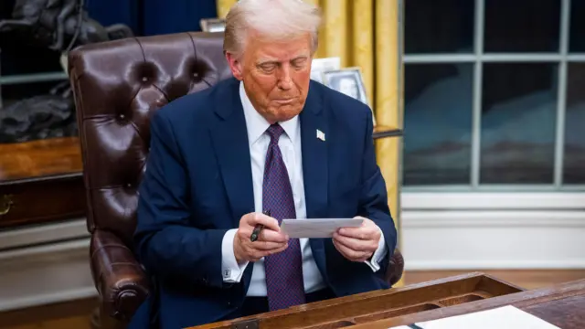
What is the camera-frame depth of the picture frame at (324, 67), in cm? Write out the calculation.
Edge pixels: (311, 68), (340, 68)
Real span across the line of sight ≈ 10.6 cm
Apparent span = 340 - 311 = 29 px
Focal length ≈ 790 px
Depth = focal length · real span / apparent span = 790 · 10.6 / 29 = 288.8 cm
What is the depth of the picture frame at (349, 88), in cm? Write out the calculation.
Edge pixels: (321, 76), (367, 98)
Real span across the line of sight ≈ 18.4 cm
Apparent span = √((367 - 321)² + (98 - 76)²) = 51 px
Depth = focal length · real span / apparent span = 790 · 18.4 / 51 = 285.0 cm
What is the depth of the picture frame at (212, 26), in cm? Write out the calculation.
Edge pixels: (199, 24), (225, 24)
Real span across the line of sight ≈ 9.4 cm
Apparent span = 225 - 199 = 26 px
Depth = focal length · real span / apparent span = 790 · 9.4 / 26 = 285.6 cm
